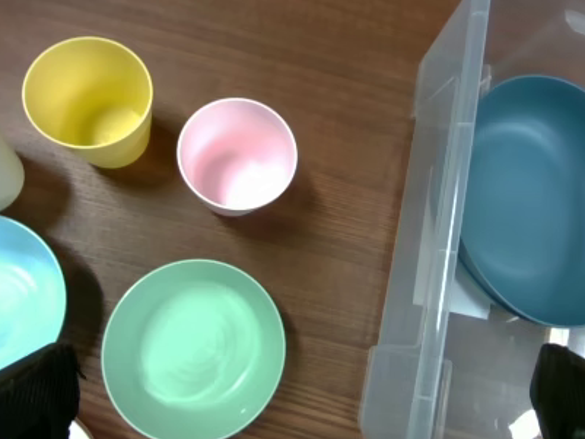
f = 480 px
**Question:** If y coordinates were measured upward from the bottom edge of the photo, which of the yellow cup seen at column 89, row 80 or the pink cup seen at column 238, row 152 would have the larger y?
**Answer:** The yellow cup.

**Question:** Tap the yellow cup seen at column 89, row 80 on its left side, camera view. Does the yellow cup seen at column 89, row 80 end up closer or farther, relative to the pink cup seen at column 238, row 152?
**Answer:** Closer.

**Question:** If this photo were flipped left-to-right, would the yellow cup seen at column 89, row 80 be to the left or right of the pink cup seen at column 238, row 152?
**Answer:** Right.

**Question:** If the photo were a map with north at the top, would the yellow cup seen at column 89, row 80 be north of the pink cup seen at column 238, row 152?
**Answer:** Yes.

